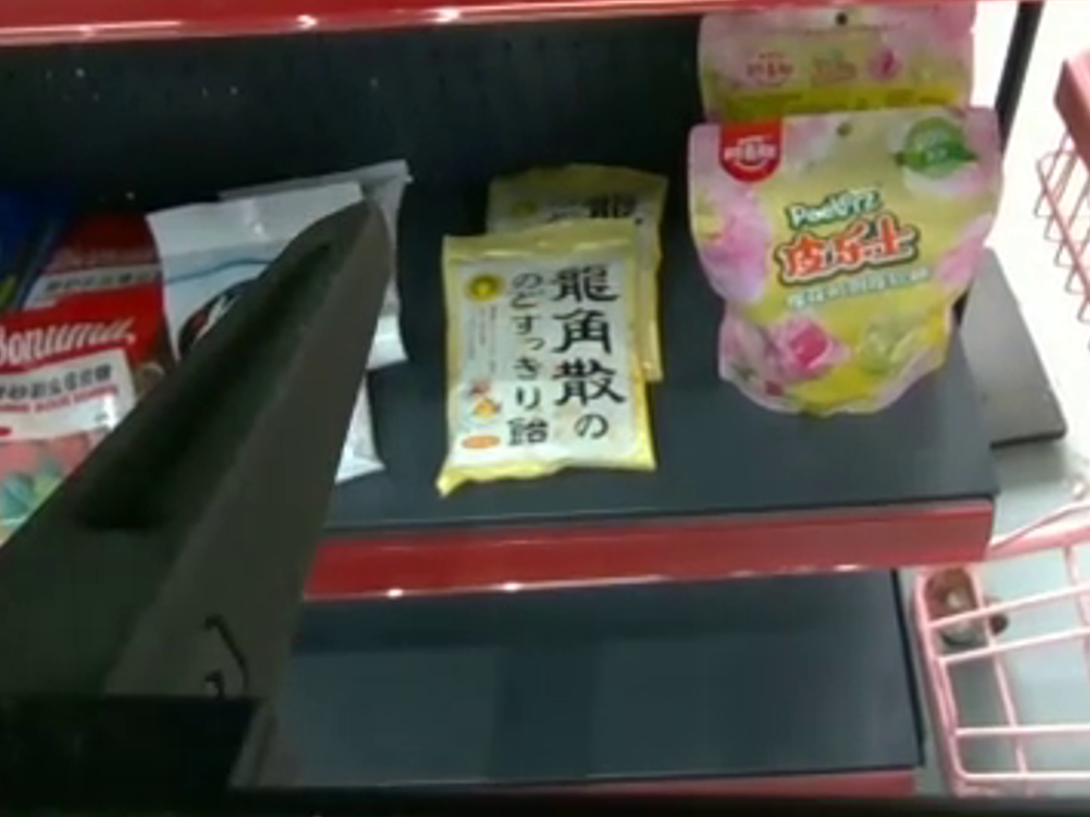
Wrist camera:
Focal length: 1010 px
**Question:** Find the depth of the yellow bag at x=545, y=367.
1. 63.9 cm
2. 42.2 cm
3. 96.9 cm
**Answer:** 1

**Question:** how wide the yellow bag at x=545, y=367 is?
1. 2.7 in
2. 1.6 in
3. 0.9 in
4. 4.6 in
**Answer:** 4

